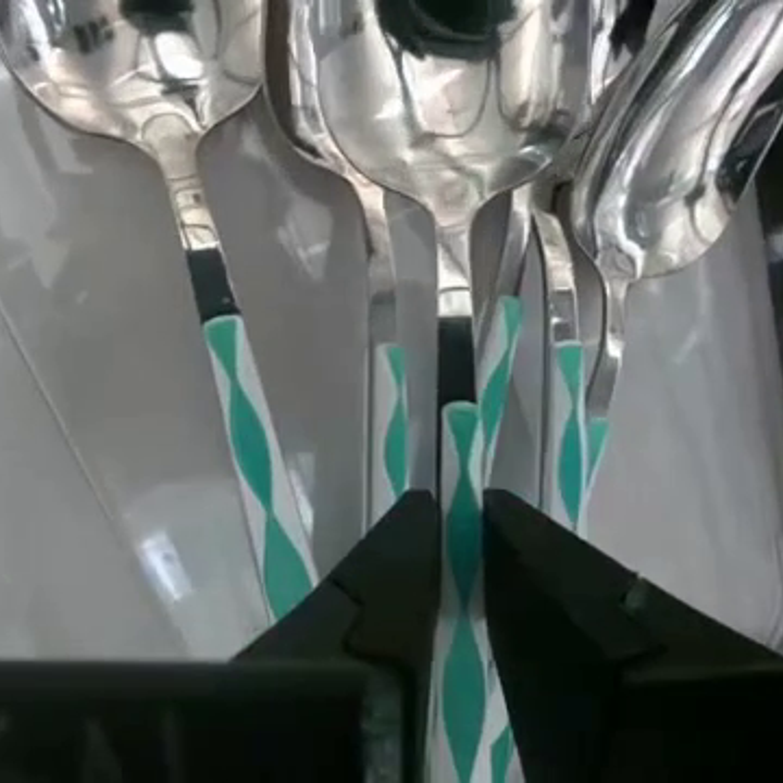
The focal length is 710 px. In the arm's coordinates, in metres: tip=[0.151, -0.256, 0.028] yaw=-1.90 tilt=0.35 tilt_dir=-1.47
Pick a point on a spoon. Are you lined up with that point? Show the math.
Spoon: pixel (138, 68)
Going straight down, the gripper lands at: (387, 454)
Gap right in the picture ≈ -0.043 m
Gap up in the picture ≈ 0.067 m
Picture right, in the arm's axes = (cos(yaw), sin(yaw)) = (cos(-1.90), sin(-1.90)) = (-0.323, -0.946)
Picture up, in the arm's axes = (-sin(yaw), cos(yaw)) = (0.946, -0.323)
Move = gap right · picture right + gap up · picture up = -0.043 · (-0.323, -0.946) + 0.067 · (0.946, -0.323) = (0.077, 0.019) m
New position = tip + move = (0.151, -0.256) + (0.077, 0.019) = (0.228, -0.237) m
Length of the move = √(0.077² + 0.019²) = 0.079 m
Lined up (within 0.02 m)? 0.079 ≥ 0.02, so no
